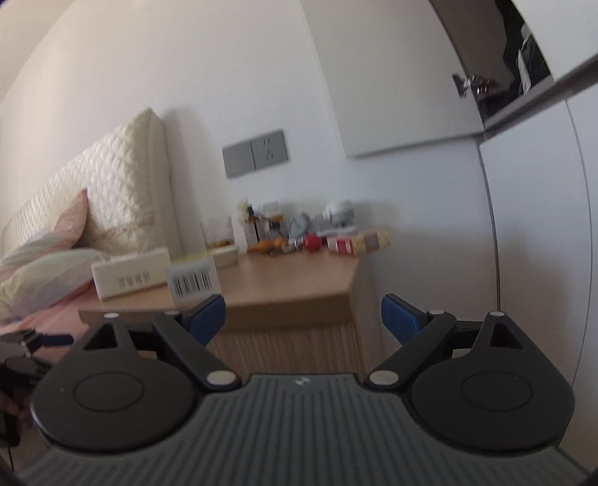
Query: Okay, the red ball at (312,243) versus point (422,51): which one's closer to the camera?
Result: red ball at (312,243)
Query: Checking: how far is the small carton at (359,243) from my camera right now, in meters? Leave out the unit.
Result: 0.327
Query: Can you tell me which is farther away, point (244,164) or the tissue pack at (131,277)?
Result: point (244,164)
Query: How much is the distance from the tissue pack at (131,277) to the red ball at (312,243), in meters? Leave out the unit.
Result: 0.300
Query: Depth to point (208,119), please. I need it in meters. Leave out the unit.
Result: 0.719
